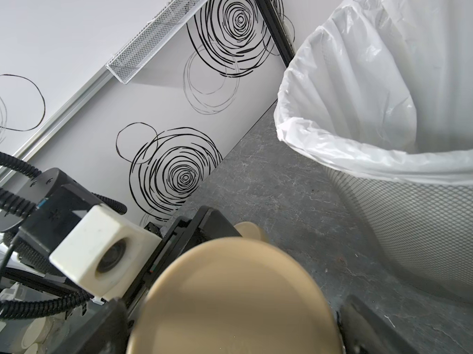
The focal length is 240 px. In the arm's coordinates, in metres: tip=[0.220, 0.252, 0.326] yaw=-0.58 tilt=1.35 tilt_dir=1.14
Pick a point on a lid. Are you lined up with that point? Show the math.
Lid: at (237, 320)
Spot straight below the gripper: (235, 308)
Error right in the image ≈ -0.001 m
Error up in the image ≈ -0.003 m
Image right, in the arm's axes = (cos(yaw), sin(yaw)) = (cos(-0.58), sin(-0.58)) = (0.836, -0.548)
Image up, in the arm's axes = (-sin(yaw), cos(yaw)) = (0.548, 0.836)
Move = error right × image right + error up × image up = -0.001 × (0.836, -0.548) + (-0.003) × (0.548, 0.836) = (-0.002, -0.002) m
Goal = tip + move = (0.220, 0.252) + (-0.002, -0.002) = (0.218, 0.250) m
Length of the move = √((-0.002)² + (-0.002)²) = 0.003 m
Lined up (within 0.02 m)? 0.003 < 0.02, so yes
